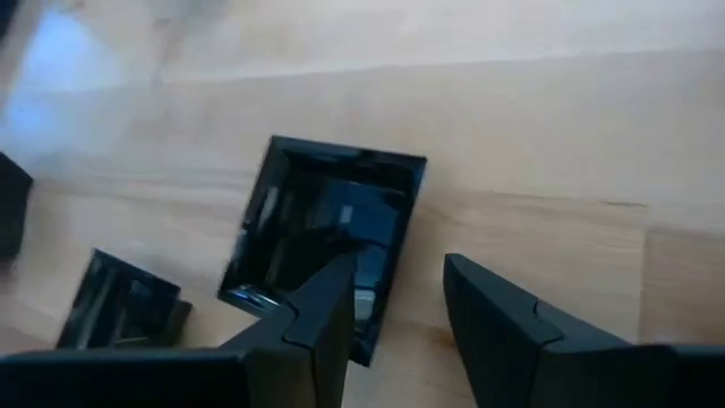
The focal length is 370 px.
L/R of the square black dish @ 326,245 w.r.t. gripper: Left.
